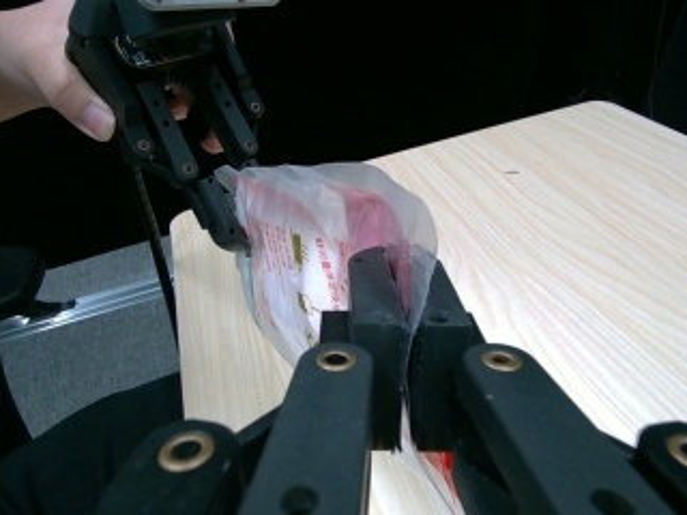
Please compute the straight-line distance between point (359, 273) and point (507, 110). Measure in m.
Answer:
About 1.565 meters.
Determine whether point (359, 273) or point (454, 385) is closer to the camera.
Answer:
Point (454, 385), it seems.
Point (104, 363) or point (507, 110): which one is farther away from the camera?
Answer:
Probably point (507, 110).
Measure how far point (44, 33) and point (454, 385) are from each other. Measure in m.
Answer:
My estimate is 0.266 meters.
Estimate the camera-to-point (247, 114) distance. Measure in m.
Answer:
Roughly 0.260 meters from the viewpoint.
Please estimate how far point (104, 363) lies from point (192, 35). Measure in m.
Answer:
approx 1.149 meters
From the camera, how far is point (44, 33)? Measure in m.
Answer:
Somewhere near 0.233 meters.
